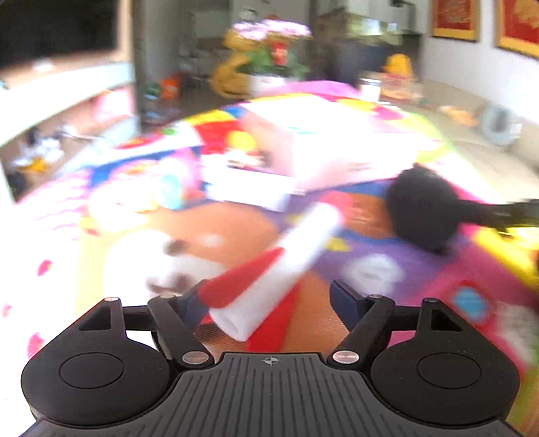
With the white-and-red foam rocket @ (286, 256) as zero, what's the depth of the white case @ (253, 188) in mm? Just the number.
101
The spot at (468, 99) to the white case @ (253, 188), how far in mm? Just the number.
2121
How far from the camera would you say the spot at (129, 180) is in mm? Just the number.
223
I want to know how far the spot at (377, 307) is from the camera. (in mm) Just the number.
87
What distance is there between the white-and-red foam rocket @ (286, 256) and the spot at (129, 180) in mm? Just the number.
172
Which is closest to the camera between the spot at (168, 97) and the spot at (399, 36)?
spot at (399, 36)
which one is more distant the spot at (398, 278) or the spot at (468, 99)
spot at (468, 99)
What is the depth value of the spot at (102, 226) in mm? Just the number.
226
